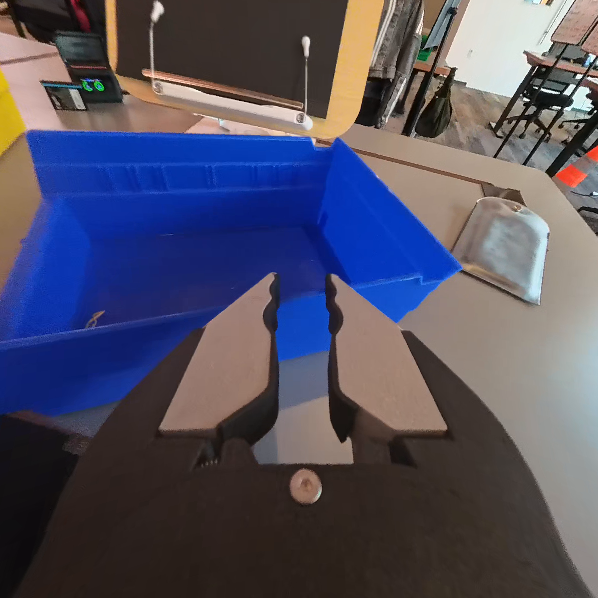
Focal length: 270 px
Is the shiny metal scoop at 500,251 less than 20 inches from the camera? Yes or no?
Yes.
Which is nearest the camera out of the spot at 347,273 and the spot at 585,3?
The spot at 347,273.
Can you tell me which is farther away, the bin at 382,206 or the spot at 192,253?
The spot at 192,253.
